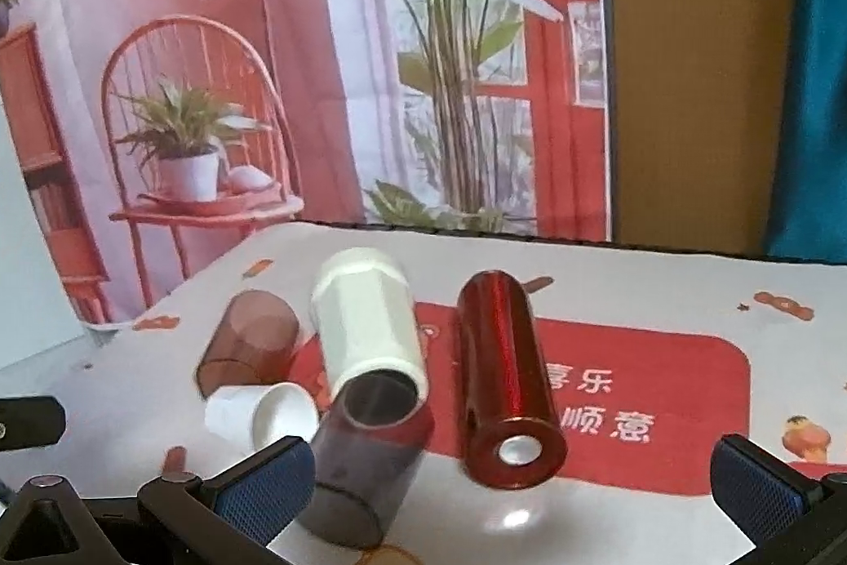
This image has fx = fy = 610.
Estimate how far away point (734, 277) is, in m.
0.579
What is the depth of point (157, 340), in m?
0.554
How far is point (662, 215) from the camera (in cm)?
77.8
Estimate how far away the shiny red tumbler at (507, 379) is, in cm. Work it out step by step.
Real size ≈ 6.4 cm
Opposite edges: (458, 381), (549, 379)
Size in pixels = √((549 - 458)² + (381 - 379)²) = 91 px
Depth = focal length · real size / size in pixels = 610 · 6.4 / 91 = 42.9 cm
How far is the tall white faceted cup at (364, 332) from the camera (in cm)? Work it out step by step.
Real size ≈ 7.4 cm
Opposite edges: (319, 341), (416, 323)
Size in pixels = √((416 - 319)² + (341 - 323)²) = 99 px
Depth = focal length · real size / size in pixels = 610 · 7.4 / 99 = 45.6 cm
